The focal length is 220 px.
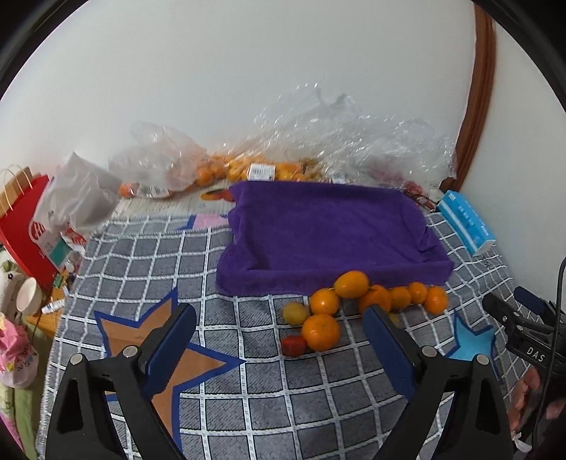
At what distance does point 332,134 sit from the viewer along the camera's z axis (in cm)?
40.3

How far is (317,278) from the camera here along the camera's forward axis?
9.73 inches

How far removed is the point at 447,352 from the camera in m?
0.201

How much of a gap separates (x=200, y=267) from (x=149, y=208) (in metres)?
0.195

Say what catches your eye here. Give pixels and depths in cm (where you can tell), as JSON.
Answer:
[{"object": "small red fruit", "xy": [294, 345], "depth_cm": 20.1}, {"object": "small yellow fruit", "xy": [295, 313], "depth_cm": 22.9}, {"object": "red paper bag", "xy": [25, 226]}, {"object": "purple towel", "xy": [318, 226], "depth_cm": 35.2}]

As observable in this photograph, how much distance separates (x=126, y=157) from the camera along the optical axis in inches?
9.33

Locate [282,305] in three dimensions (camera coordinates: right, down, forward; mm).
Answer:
(5, 70, 251)

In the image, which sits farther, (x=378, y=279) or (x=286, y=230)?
(x=286, y=230)

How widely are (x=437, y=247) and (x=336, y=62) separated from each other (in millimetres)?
434

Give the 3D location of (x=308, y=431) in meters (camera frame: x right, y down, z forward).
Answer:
(0.027, 0.172, 0.146)

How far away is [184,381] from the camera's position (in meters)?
0.172

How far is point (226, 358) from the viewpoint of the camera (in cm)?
19.6

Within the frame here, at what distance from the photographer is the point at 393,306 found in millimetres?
243

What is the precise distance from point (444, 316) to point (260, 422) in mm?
283

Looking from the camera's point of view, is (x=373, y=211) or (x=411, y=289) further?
(x=373, y=211)

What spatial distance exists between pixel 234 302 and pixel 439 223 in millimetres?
452

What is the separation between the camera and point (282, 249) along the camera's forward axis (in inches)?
12.17
